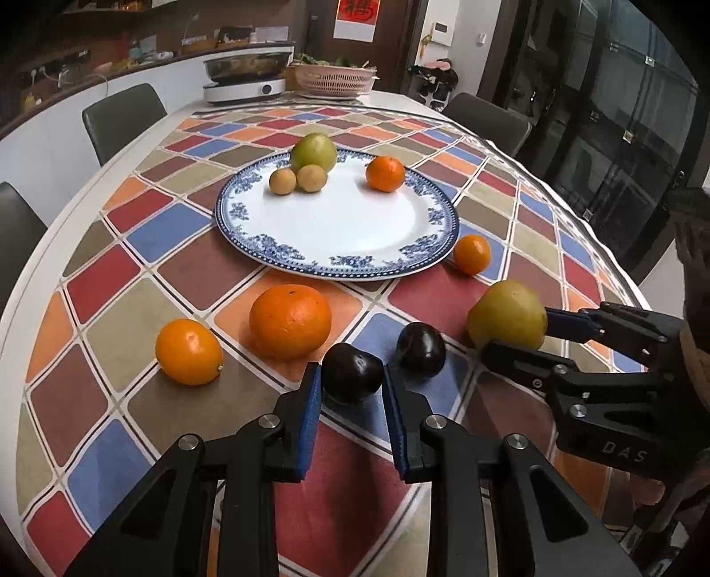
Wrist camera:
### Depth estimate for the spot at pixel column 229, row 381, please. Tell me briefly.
The distance from the camera to the spot at pixel column 229, row 381 is 5.1 in.

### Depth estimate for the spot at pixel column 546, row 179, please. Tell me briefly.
The distance from the camera to the spot at pixel column 546, row 179 is 44.8 in.

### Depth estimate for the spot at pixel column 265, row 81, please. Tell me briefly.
The distance from the camera to the spot at pixel column 265, row 81 is 20.5 in.

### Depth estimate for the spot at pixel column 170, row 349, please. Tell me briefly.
The distance from the camera to the spot at pixel column 170, row 349 is 4.2 in.

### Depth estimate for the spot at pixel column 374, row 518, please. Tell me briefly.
The distance from the camera to the spot at pixel column 374, row 518 is 3.8 in.

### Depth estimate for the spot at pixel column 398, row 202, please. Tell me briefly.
The distance from the camera to the spot at pixel column 398, row 202 is 10.1 in.

